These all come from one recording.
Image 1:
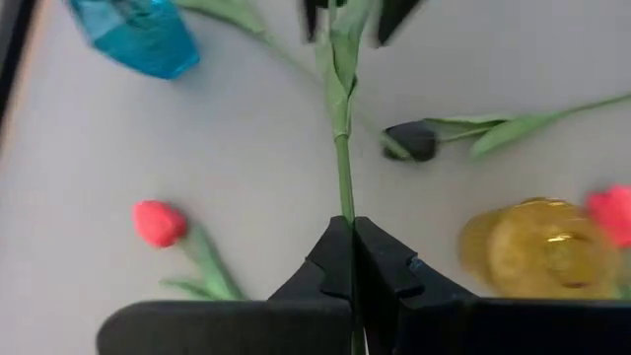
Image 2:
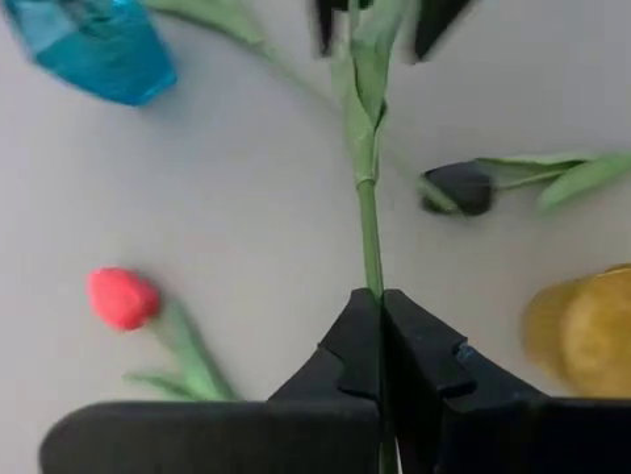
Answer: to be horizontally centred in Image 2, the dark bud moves left.
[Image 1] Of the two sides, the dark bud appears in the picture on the right.
